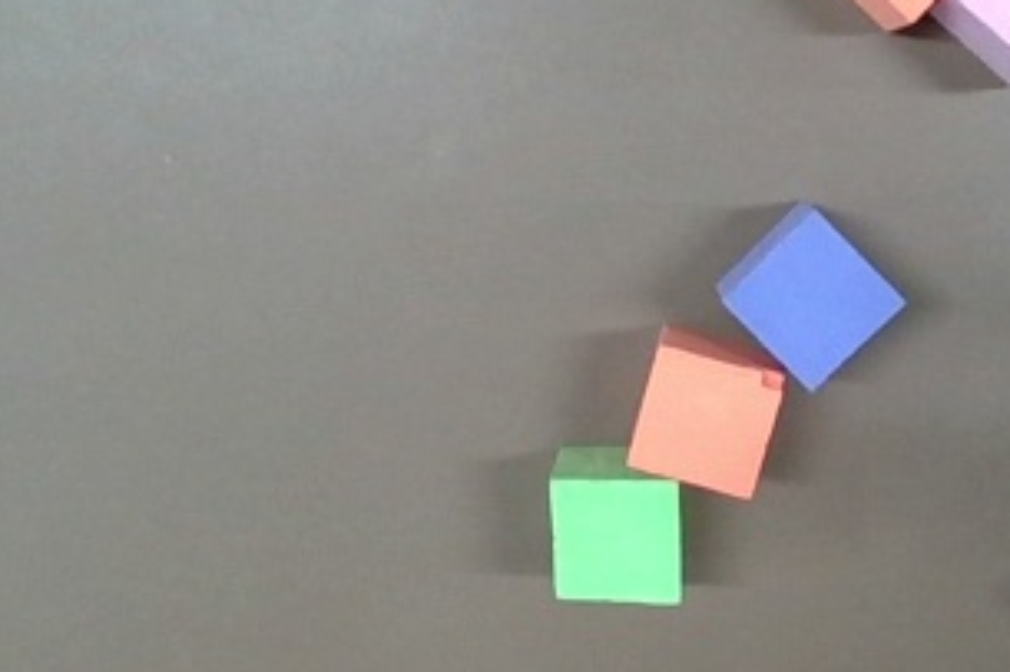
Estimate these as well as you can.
### The light blue block at (x=809, y=299): which way does the green cube at (x=610, y=514) have to move to get there, right or left?
a) left
b) right
b

### Is the width of the green cube at (x=610, y=514) over 10 cm?
a) No
b) Yes
a

### Hey, can you tell me if the light blue block at (x=809, y=299) is wider than 3 cm?
a) No
b) Yes
b

### In the image, is the green cube at (x=610, y=514) up or down from the light blue block at (x=809, y=299)?
a) up
b) down
b

